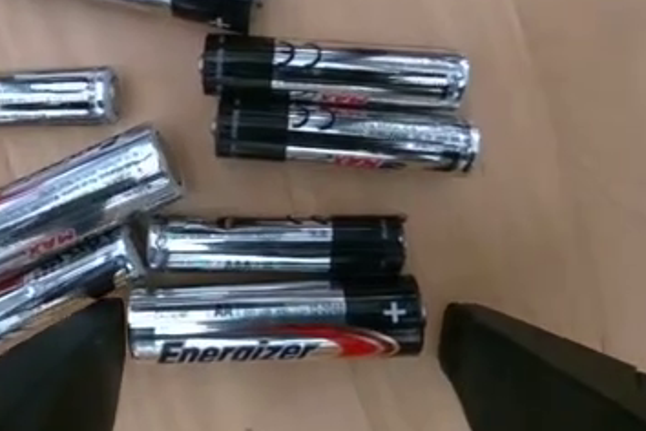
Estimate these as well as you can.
- Check whether the silver battery located at x=46, y=294 sits less than 2.1 centimeters away from the jaw tips. Answer yes or no.
- No
- distance left right from fingers to the slim battery located at x=349, y=316?
- 0.7 centimeters to the right
- Vertically, in the tool's frame, how far is it from the tool tip's line to the slim battery located at x=349, y=316?
- 0.7 centimeters up
